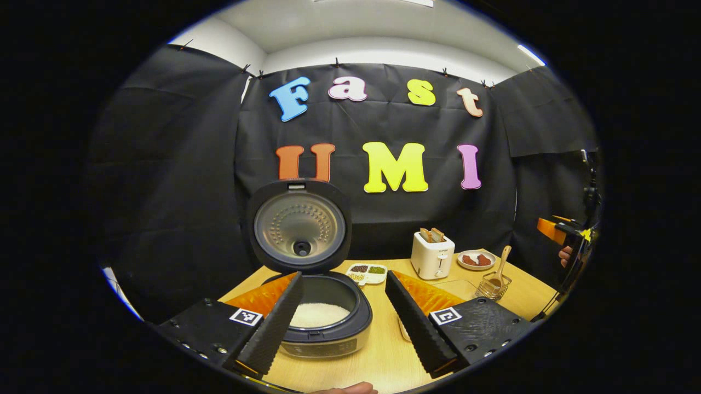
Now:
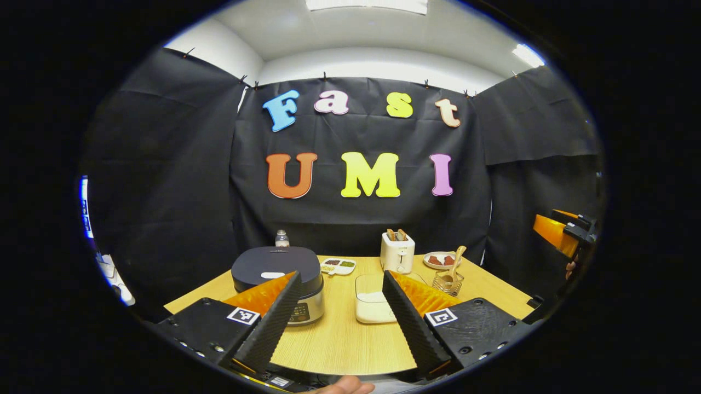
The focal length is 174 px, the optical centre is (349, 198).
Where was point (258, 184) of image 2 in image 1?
[268, 180]
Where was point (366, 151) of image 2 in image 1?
[389, 141]
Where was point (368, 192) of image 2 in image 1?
[394, 187]
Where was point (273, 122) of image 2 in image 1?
[281, 112]
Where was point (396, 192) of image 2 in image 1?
[424, 186]
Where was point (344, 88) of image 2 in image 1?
[359, 75]
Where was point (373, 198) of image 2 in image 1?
[400, 193]
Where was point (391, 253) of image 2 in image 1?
[430, 256]
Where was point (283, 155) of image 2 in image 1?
[295, 146]
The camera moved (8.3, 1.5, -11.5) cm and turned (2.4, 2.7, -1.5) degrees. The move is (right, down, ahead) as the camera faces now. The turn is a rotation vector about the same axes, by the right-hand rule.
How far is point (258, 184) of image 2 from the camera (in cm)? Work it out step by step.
Same point in image 1: (268, 180)
Lens distortion: too large to triangulate
Depth ≈ 96.3 cm
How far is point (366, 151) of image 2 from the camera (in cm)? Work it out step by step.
Same point in image 1: (389, 141)
Lens distortion: too large to triangulate
Depth ≈ 101.1 cm
